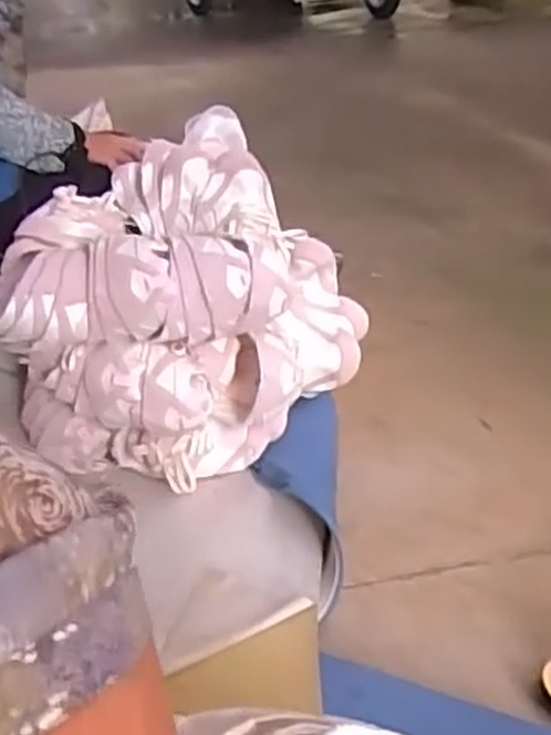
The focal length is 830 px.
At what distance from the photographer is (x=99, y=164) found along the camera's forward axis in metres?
1.456

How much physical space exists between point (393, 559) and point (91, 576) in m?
0.910

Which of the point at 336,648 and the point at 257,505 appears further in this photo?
the point at 257,505

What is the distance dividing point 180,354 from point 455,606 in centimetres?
48.4

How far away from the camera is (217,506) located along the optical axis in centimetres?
118.6

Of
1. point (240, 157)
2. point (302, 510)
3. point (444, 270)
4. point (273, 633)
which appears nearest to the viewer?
point (273, 633)

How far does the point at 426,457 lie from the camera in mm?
1276

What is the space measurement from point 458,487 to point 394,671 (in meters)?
0.325

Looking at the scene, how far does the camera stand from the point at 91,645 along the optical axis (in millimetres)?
246

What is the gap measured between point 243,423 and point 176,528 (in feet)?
0.584

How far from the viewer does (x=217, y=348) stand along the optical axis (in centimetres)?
121.4

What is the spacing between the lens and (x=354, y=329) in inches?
51.21

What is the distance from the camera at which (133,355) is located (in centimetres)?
113.2

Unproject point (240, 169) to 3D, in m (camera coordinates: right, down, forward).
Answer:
(-0.055, -0.292, 1.242)

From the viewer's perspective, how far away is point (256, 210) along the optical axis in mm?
1251

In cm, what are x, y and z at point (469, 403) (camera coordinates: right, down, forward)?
(31.6, 6.1, 141.8)

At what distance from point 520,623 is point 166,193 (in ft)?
2.558

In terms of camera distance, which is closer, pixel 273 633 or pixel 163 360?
pixel 273 633

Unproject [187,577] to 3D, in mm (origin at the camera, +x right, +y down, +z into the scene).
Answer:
(-118, 279, 1090)

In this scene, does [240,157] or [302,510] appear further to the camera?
[240,157]

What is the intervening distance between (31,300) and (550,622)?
2.513 ft

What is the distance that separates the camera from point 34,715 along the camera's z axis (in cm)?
23.3

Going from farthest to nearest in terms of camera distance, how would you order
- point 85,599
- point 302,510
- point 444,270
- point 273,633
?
point 444,270 > point 302,510 > point 273,633 > point 85,599
